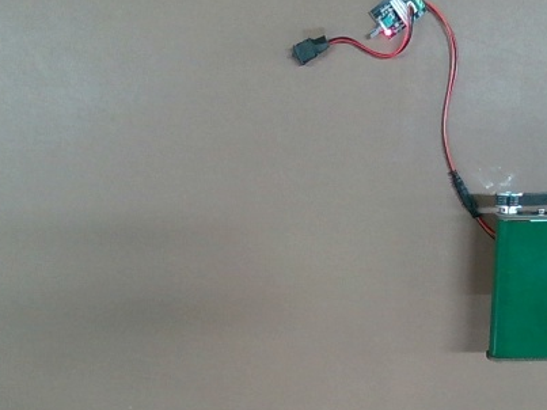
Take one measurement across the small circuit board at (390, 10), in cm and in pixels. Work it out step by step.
True span ≈ 3.3 cm
Edge pixels: (383, 1), (403, 27)
Apparent span = sqrt((403 - 383)^2 + (27 - 1)^2) = 33 px
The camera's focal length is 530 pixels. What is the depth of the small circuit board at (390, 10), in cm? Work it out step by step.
Depth = focal length * true span / apparent span = 530 * 3.3 / 33 = 53.0 cm
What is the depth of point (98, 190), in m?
0.59
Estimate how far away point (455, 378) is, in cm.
63.9
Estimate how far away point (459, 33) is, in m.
0.56
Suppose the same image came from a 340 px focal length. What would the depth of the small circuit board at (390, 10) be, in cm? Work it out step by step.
Depth = focal length * true span / apparent span = 340 * 3.3 / 33 = 34.0 cm
